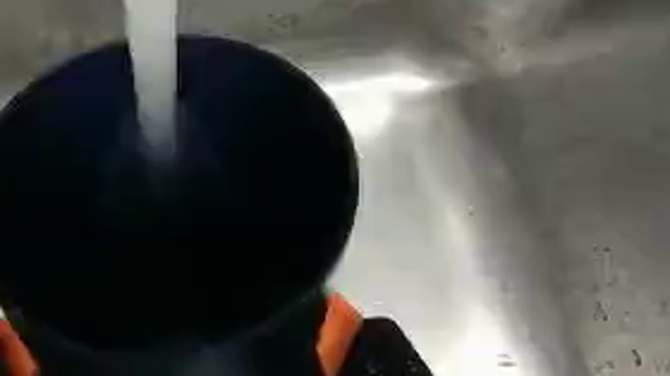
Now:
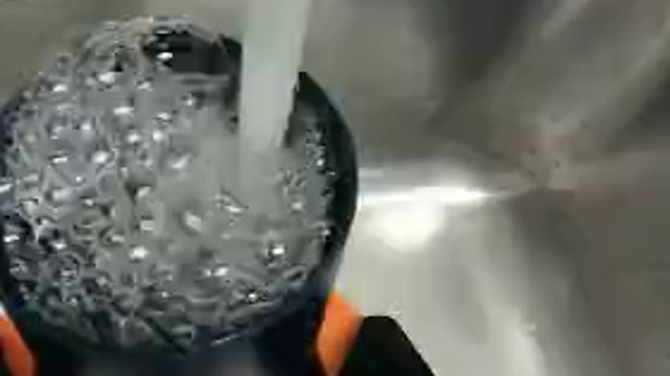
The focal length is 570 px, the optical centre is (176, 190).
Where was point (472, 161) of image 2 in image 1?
[421, 48]
